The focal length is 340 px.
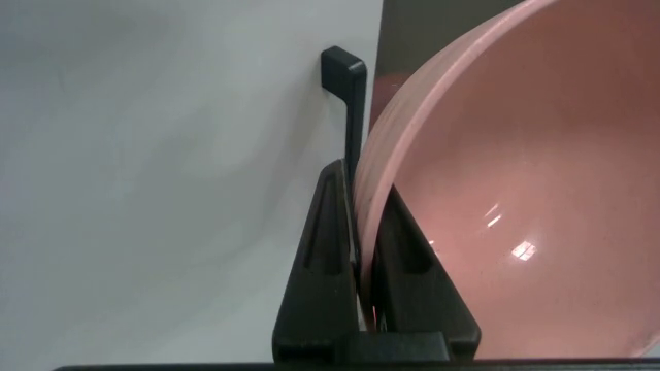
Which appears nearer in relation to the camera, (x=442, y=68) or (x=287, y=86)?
(x=442, y=68)

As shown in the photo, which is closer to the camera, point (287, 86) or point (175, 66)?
point (175, 66)

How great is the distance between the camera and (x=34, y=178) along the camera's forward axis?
0.351ft

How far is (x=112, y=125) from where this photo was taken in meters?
0.115

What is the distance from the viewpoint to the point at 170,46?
11.3 centimetres

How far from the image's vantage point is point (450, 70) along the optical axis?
0.078 metres

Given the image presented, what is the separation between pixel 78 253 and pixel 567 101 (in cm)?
20.7

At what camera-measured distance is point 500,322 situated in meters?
0.148

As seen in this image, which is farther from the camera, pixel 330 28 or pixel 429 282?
pixel 330 28

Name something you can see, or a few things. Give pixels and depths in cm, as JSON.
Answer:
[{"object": "bowl", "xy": [516, 207], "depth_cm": 15.7}]

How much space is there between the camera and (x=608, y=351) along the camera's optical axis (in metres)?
0.138

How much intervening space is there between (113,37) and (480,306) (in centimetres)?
17.2

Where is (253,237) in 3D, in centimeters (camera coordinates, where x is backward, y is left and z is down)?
(-21.6, 5.0, 3.1)

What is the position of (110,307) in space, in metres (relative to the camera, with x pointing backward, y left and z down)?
(-0.164, 0.109, 0.059)

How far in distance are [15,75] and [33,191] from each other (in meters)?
0.039

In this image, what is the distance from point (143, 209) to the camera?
144 millimetres

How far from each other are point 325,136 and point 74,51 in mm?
132

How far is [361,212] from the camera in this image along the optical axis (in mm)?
87
